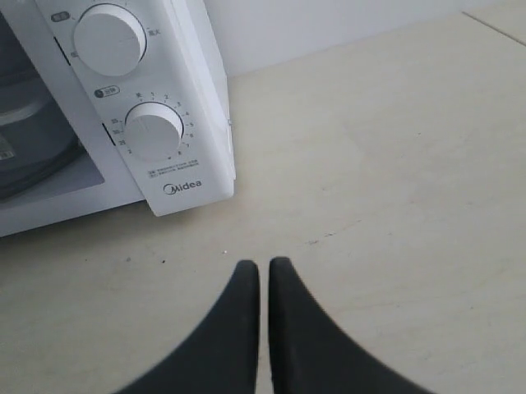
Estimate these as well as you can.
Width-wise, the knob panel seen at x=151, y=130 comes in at 0.044 m.
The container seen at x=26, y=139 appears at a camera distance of 0.434 m.
